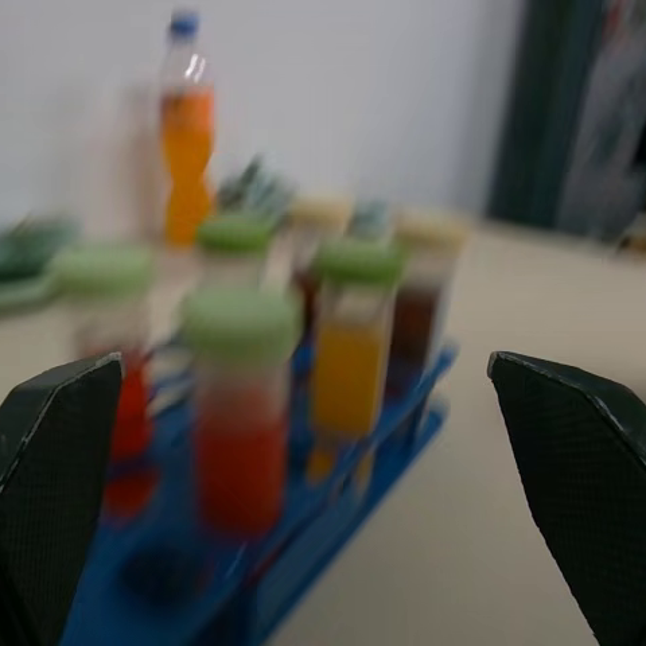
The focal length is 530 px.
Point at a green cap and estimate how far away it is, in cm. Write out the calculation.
Pixel: (232, 323)
Endpoints: (182, 325), (299, 325)
Span in pixels = 299 - 182 = 117 px
Physical span ~ 3.2 cm
Distance = focal length * physical span / span in pixels = 530 * 3.2 / 117 = 14.5 cm
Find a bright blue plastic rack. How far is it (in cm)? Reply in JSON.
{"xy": [166, 582], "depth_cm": 14.9}
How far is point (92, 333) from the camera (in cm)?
16.8
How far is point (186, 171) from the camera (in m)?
0.611
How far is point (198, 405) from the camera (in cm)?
15.2
